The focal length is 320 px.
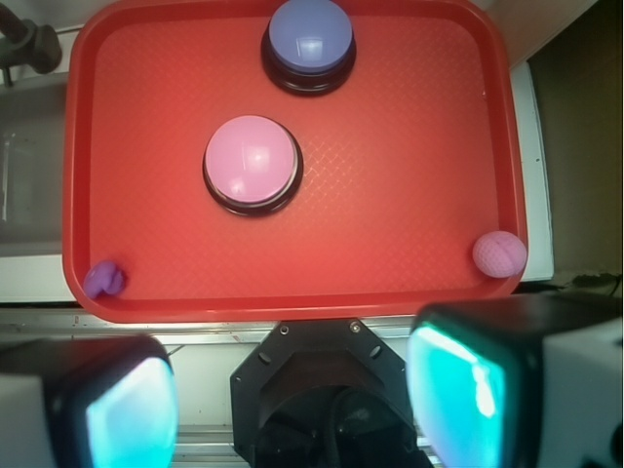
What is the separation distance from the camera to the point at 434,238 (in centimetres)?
29.7

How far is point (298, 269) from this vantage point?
0.961 feet

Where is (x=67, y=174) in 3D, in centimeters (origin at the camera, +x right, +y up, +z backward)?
(-20.5, 5.8, -27.6)

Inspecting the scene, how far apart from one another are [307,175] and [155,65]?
0.185 meters

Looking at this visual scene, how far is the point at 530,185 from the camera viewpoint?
314 mm

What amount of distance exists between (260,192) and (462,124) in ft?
0.686

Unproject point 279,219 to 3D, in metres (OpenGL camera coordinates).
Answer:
(-0.016, 0.017, -0.295)

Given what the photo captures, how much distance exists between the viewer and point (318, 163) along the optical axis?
300 mm

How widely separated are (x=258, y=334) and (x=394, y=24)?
331 mm

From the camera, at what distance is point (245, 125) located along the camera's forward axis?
266mm

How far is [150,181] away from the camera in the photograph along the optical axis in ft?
0.966

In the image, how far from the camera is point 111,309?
0.266 meters

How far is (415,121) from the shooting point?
305 mm

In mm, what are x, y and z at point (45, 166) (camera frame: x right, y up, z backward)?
(-250, 72, -302)

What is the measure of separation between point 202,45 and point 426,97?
22.6cm

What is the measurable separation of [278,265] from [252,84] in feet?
0.574

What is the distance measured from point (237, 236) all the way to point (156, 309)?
0.094 m

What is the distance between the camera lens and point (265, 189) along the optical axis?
0.265 metres
